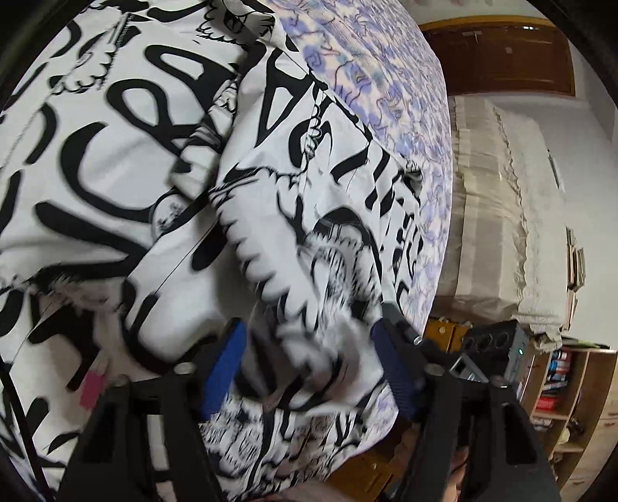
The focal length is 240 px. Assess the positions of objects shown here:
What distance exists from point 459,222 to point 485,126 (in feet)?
2.58

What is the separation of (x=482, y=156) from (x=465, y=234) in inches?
20.56

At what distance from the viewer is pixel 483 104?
1.07 meters

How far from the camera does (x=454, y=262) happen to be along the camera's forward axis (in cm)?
97.4

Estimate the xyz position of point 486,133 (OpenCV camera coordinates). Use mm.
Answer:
(1108, -802, 1007)

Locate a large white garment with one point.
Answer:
(115, 162)

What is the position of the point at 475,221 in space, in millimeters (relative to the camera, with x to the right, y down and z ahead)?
(810, -194, 935)

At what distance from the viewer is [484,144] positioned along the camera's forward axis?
39.09 inches

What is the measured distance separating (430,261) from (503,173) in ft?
3.23

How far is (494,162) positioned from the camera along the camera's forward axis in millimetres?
941

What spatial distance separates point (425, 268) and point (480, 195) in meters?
0.82

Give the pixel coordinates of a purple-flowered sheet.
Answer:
(386, 78)

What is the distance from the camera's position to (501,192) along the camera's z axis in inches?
35.04

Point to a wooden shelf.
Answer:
(571, 390)

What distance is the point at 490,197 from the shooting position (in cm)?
91.5

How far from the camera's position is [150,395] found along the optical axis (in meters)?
0.06

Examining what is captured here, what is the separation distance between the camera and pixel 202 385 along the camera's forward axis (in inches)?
2.74
